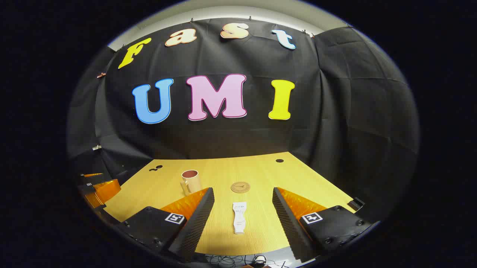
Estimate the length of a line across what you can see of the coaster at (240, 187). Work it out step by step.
Physical size ≈ 8.8 cm
Opposite edges: (230, 187), (250, 187)
Size in the image = 250 - 230 = 20 px
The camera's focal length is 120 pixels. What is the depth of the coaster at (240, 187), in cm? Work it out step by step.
Distance from the camera = focal length · physical size / size in the image = 120 · 8.8 / 20 = 52.8 cm
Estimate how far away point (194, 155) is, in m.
0.81
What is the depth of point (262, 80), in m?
0.67
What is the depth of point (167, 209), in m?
0.08
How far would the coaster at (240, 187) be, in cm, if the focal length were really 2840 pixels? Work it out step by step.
Distance from the camera = focal length · physical size / size in the image = 2840 · 8.8 / 20 = 1249.6 cm
